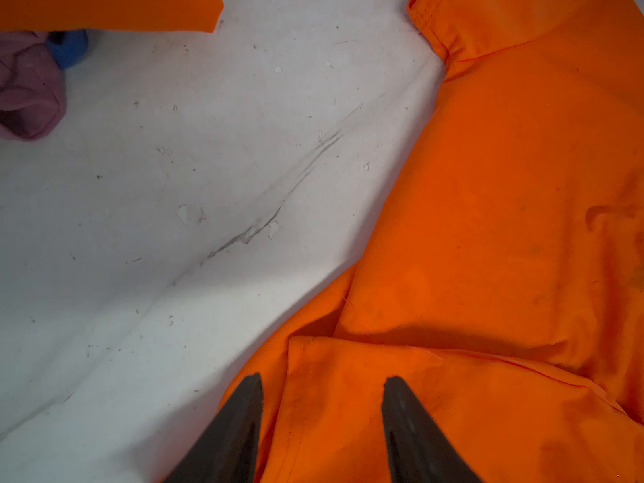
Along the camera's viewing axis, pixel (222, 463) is 6.2cm out.
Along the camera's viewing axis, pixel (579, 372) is 21.6cm out.
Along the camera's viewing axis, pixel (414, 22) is 18.9cm out.
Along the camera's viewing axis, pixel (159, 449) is 17.1cm out.
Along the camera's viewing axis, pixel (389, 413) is 9.1cm out.
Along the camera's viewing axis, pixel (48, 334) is 15.9cm out.
